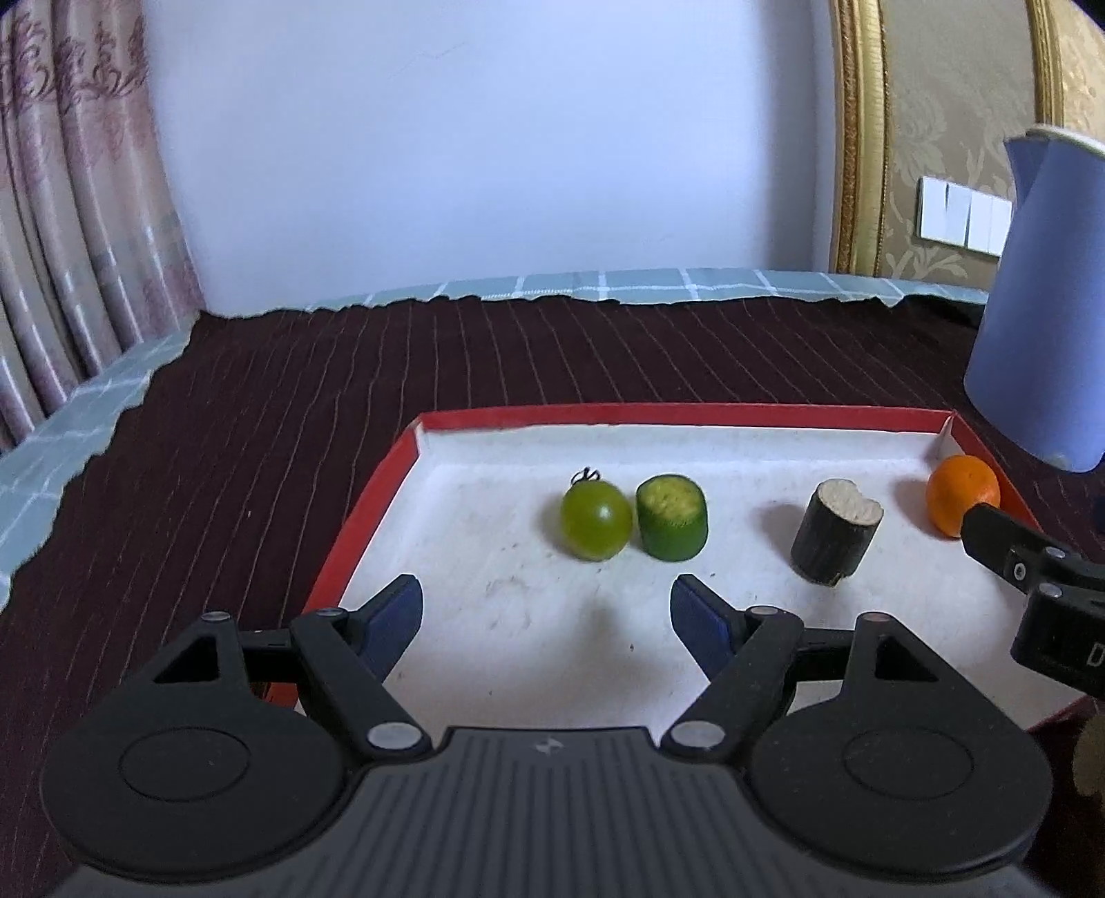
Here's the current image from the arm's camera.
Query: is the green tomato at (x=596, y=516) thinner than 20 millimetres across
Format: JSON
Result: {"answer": false}
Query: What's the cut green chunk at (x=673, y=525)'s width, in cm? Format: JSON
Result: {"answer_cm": 2.9}
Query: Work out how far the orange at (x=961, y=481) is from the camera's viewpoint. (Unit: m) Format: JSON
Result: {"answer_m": 0.192}
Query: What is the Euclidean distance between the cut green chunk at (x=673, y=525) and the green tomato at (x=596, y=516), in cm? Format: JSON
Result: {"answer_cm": 3.2}
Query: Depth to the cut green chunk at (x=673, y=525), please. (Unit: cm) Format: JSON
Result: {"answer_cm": 20.7}
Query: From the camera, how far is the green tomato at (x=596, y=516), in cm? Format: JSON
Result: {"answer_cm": 21.2}
